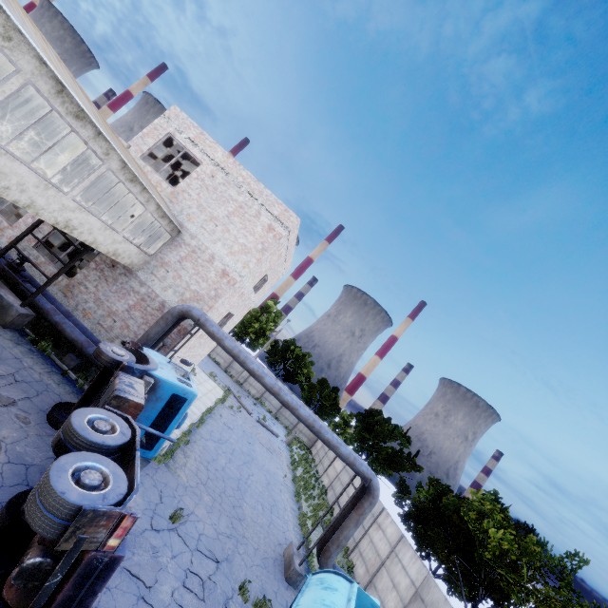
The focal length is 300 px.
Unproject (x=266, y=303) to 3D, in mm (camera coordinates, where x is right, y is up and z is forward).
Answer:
(-5312, 67, 43031)

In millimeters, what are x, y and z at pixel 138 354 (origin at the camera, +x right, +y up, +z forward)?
(-6096, -1869, 11180)

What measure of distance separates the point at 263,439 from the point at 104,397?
2094 centimetres

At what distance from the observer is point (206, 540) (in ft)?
34.6

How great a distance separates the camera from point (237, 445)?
2047 cm

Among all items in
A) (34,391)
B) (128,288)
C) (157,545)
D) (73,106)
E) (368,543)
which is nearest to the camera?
(73,106)

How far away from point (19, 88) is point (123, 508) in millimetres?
8646

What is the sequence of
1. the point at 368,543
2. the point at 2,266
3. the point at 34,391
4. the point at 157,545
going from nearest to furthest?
the point at 157,545, the point at 34,391, the point at 2,266, the point at 368,543

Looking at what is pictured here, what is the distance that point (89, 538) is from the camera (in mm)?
4699

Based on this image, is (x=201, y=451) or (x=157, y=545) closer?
(x=157, y=545)

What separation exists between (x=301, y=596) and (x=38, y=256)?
712 inches

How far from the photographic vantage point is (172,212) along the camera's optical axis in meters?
16.1

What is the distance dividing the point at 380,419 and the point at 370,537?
45.8ft

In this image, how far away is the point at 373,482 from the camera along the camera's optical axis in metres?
13.1

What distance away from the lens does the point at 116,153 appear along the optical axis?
31.1 ft

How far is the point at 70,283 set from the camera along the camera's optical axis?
49.6 ft

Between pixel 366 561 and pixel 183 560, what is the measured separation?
13198mm

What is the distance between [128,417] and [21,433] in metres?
3.90

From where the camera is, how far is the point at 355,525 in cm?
1280

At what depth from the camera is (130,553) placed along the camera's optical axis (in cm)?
795

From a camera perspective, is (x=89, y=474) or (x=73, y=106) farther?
(x=73, y=106)

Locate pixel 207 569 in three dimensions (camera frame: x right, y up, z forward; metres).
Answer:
(-3.00, -8.26, 9.45)

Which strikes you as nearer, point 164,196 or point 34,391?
point 34,391
